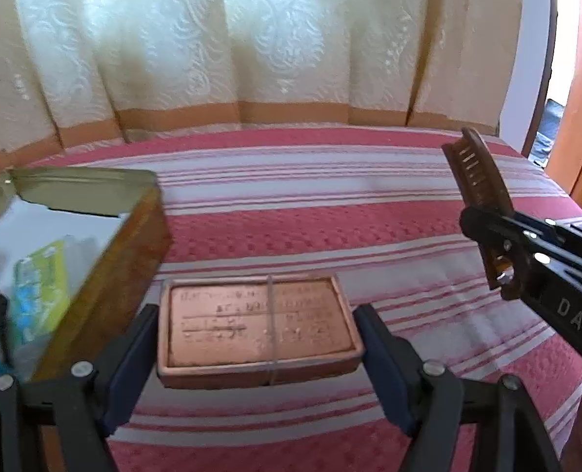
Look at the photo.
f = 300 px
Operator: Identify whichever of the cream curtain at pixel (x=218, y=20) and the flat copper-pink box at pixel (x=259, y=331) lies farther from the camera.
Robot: the cream curtain
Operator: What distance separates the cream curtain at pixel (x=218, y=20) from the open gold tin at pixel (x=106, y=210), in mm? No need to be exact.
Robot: about 234 millimetres
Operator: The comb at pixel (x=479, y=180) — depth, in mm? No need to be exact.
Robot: about 142 millimetres
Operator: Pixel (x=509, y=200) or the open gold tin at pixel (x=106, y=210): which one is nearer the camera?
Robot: pixel (x=509, y=200)
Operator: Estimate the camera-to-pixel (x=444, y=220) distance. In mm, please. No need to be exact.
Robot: about 249 millimetres
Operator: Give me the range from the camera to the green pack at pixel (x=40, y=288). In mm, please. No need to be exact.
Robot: about 120 millimetres
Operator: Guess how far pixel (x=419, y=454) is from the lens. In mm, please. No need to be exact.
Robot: about 46 millimetres
